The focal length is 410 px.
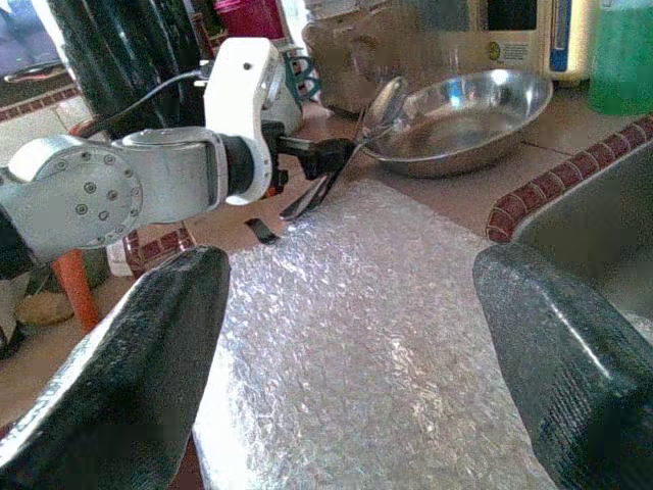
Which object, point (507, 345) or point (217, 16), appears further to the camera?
point (217, 16)

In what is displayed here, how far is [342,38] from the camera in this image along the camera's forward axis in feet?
1.458

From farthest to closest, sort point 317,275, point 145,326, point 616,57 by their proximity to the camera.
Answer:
point 616,57 > point 317,275 > point 145,326

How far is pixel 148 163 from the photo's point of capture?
0.236 m

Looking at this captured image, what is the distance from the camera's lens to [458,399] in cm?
16.4

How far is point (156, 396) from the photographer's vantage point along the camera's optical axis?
6.2 cm

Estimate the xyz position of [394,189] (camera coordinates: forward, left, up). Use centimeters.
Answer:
(34.1, -5.7, 4.3)

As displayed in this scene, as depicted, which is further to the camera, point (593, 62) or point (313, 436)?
point (593, 62)

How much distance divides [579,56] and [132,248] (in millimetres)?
444

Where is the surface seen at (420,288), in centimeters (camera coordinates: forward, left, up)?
(22.0, -5.1, -2.6)

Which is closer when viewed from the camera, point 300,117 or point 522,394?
point 522,394

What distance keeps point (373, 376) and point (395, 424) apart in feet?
0.082

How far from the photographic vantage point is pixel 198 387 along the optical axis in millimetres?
78

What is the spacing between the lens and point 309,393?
18.7cm

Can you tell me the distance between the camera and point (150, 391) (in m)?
0.060

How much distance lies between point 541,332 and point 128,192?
0.223 metres

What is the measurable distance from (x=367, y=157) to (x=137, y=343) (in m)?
0.359

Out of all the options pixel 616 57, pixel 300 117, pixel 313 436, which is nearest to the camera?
pixel 313 436

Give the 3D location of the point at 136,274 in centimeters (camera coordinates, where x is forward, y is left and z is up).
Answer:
(37.8, 17.6, -3.1)

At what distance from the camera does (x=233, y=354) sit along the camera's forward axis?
221 mm

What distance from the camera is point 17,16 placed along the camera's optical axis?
82.1cm

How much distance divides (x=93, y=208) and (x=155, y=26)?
275 mm

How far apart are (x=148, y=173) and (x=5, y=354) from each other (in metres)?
0.472
